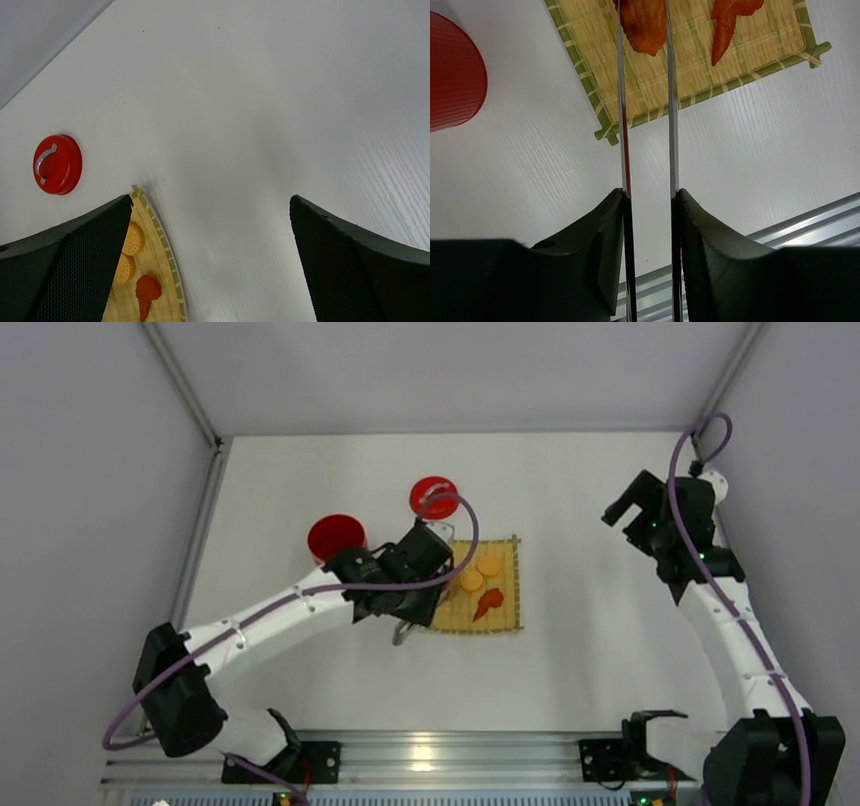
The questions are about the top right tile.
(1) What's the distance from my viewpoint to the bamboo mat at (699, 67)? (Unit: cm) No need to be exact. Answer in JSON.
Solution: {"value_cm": 25}
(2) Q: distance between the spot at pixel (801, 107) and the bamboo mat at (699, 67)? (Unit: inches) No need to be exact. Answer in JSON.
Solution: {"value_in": 5}
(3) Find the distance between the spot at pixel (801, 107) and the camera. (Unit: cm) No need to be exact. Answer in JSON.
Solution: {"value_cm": 27}
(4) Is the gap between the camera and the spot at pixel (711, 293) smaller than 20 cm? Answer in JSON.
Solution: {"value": true}
